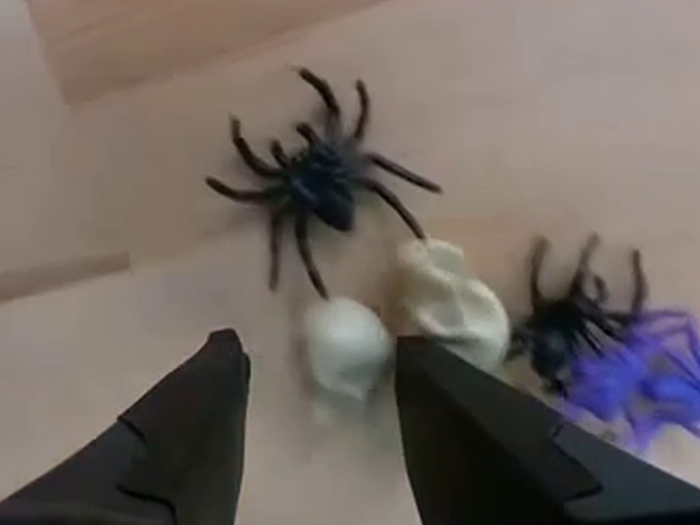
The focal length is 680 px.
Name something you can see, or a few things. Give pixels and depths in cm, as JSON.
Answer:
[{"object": "black spider", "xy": [314, 185], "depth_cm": 10.1}, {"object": "purple spider", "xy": [671, 375], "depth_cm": 13.9}]

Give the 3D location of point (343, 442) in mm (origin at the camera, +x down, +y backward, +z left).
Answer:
(35, -132, 2)

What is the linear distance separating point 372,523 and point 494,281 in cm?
6.2

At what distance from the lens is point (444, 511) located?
86 mm

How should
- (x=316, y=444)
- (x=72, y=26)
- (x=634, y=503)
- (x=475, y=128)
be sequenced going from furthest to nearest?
1. (x=316, y=444)
2. (x=475, y=128)
3. (x=72, y=26)
4. (x=634, y=503)

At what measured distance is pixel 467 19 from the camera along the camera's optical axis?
9.7 cm

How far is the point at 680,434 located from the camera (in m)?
0.152

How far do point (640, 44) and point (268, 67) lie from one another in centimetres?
5.6

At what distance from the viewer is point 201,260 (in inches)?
4.16

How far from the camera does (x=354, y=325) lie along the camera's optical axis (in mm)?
112

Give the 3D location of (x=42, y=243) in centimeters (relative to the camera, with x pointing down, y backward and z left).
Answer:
(-0.3, -9.8, 4.7)

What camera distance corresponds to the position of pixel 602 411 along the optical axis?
0.135m

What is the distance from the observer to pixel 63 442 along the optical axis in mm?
118

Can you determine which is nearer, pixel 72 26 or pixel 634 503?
pixel 634 503

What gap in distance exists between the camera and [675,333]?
0.136 meters

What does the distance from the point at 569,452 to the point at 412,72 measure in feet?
0.184

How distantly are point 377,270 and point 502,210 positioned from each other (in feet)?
0.074

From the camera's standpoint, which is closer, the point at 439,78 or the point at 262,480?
the point at 439,78
